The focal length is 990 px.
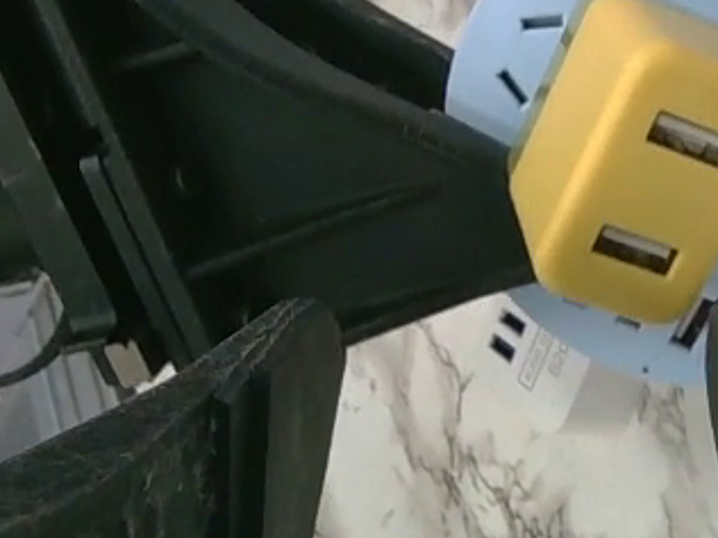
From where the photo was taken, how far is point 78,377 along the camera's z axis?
26.68 inches

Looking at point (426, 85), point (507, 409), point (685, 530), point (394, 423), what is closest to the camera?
point (426, 85)

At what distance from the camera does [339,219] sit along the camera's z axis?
7.38 inches

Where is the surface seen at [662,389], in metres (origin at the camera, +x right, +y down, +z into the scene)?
(0.097, 0.039, 0.308)

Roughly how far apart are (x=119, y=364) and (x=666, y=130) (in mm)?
116

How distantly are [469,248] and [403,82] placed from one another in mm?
47

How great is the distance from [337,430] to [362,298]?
0.259 meters

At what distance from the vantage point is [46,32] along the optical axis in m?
0.185

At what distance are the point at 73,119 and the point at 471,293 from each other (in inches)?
3.12

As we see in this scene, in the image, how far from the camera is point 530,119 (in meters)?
0.161

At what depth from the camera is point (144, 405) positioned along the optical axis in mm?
109

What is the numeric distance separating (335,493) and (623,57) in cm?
34.4

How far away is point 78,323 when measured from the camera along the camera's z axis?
0.652ft

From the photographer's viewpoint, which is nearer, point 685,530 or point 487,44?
point 487,44

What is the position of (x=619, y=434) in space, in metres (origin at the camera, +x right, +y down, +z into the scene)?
(0.086, 0.055, 0.321)

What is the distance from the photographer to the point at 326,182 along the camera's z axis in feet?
0.615

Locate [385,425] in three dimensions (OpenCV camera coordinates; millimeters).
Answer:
(13, 65, 421)

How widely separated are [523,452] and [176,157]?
8.18 inches

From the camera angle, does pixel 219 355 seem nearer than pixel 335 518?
Yes

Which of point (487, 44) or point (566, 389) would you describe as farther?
point (566, 389)

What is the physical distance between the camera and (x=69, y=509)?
80mm

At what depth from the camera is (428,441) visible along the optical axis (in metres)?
0.397

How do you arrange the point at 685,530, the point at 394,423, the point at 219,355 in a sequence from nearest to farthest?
the point at 219,355
the point at 685,530
the point at 394,423
